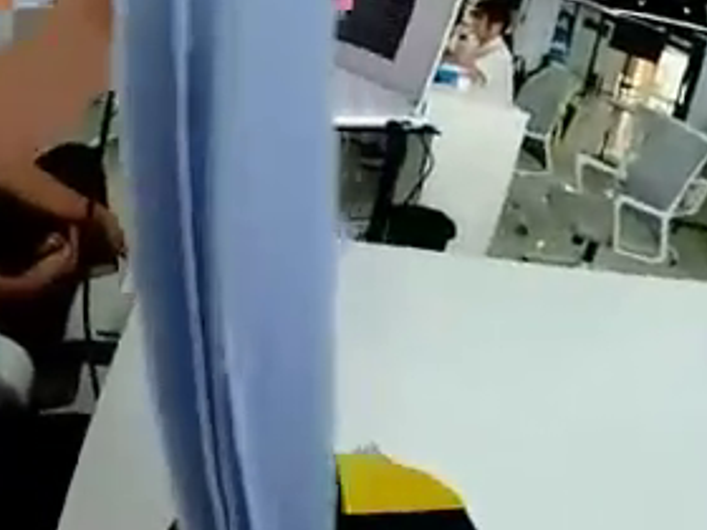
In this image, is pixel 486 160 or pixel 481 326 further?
pixel 486 160

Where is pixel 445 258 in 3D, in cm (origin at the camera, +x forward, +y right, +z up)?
(70.9, 12.4, 0.8)

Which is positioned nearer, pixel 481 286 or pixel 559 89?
pixel 481 286

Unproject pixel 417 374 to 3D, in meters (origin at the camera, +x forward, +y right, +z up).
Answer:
(0.483, 0.060, -0.102)

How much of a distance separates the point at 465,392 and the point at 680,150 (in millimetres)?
2294

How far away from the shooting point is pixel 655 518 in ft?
1.171

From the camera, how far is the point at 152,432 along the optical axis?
35.3 centimetres

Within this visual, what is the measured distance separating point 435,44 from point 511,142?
56.10 inches

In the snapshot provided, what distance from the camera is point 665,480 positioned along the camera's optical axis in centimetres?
39.9

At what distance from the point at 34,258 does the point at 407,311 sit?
609mm

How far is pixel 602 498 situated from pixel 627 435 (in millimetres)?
98

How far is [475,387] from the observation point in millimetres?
481

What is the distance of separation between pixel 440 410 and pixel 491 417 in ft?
0.157

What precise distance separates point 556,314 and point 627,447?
22.9 centimetres

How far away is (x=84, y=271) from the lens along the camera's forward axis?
30.12 inches

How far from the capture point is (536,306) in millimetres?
640

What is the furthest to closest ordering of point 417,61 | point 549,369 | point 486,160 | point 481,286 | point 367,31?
1. point 486,160
2. point 367,31
3. point 417,61
4. point 481,286
5. point 549,369

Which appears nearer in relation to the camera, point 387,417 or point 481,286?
point 387,417

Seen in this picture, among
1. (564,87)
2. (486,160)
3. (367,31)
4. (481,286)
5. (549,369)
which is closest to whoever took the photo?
(549,369)

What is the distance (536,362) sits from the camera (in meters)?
0.536

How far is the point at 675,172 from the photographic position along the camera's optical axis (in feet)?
6.841

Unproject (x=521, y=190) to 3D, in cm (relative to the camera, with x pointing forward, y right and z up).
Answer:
(261.3, 86.3, 36.9)

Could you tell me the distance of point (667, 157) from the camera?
218.1cm
